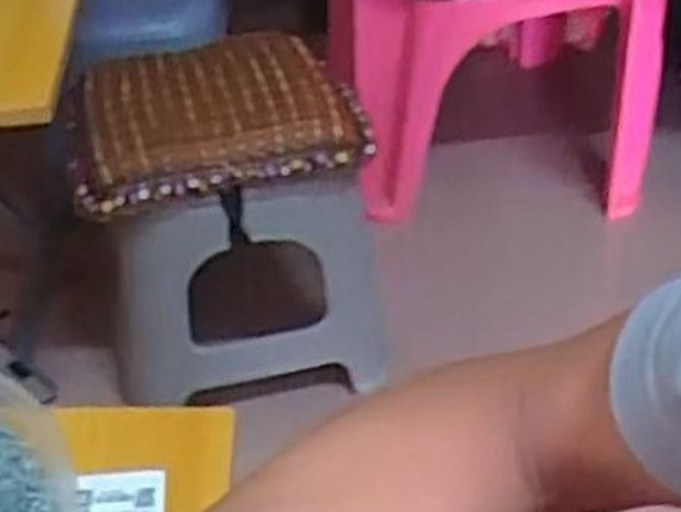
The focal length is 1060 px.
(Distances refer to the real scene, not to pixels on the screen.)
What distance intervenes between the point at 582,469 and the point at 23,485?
0.794 feet

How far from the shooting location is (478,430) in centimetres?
41.5

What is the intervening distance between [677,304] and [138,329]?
85.2cm

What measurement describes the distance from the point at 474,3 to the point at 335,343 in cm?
44.5

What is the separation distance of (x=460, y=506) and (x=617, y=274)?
46.67 inches

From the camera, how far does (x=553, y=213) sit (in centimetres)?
147.3

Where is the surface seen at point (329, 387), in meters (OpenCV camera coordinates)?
(-0.015, 0.154, 1.250)

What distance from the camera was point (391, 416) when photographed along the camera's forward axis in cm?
42.1

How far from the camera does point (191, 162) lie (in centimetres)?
103.8

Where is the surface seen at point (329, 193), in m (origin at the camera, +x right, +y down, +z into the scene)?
(-0.014, -0.064, 1.098)

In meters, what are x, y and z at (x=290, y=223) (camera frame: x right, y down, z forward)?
(-0.053, -0.033, 1.102)

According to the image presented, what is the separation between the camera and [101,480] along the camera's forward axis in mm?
495

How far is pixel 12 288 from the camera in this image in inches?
55.10

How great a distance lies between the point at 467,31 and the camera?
1362 millimetres

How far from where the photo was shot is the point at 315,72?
3.734ft

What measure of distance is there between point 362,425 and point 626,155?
1.113m

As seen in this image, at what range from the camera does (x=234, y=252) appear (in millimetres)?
1090
